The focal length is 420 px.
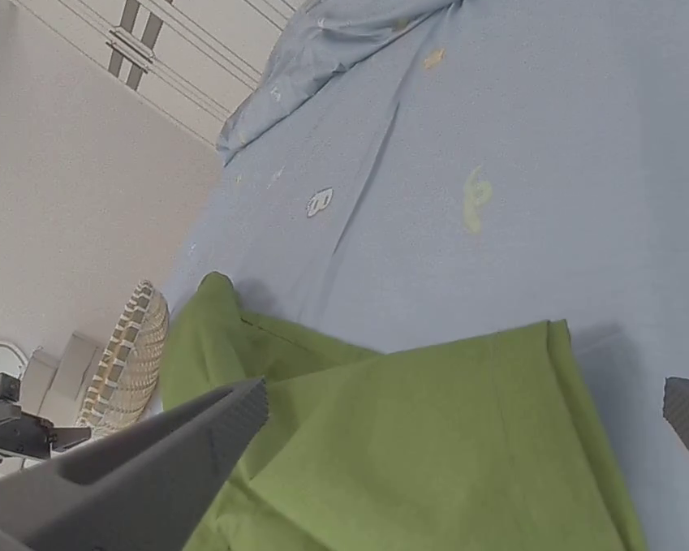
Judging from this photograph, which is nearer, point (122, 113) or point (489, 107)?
point (489, 107)

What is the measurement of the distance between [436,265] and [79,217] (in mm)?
2562

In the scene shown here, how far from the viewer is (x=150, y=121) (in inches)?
84.78

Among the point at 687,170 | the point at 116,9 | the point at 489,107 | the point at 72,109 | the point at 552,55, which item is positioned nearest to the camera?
the point at 687,170

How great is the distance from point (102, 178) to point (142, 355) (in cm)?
200.4

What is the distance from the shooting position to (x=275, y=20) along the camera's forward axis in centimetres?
124.8

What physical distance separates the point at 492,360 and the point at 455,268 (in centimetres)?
8.8

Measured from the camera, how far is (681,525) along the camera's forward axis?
94 millimetres

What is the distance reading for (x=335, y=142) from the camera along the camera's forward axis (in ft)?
1.646

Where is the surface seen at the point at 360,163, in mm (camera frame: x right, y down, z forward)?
(14, -109, 406)

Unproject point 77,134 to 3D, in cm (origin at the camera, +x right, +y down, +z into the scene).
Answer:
(-146.8, -66.8, 206.7)

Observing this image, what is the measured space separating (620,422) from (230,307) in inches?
13.40

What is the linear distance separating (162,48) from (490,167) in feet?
6.028

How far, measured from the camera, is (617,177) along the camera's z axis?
160 mm

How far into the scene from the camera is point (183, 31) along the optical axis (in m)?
1.458

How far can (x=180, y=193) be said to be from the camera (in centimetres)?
236.9

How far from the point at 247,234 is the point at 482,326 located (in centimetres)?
46.4

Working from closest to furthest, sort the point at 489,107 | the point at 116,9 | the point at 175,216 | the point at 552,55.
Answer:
the point at 552,55, the point at 489,107, the point at 116,9, the point at 175,216

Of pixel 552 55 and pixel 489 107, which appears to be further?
pixel 489 107

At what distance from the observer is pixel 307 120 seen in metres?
0.682

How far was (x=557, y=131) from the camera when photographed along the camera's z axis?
204 mm

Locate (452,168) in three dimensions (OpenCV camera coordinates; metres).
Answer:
(0.073, -0.073, 0.277)

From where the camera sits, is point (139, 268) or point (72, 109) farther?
point (139, 268)
